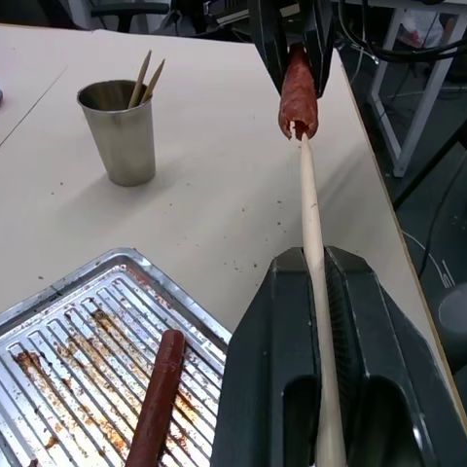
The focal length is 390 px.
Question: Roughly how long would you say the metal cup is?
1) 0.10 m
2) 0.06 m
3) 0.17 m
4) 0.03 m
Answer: 1

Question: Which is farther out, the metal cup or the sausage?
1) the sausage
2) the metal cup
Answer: 2

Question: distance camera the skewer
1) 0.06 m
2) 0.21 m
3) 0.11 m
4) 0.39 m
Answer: 3

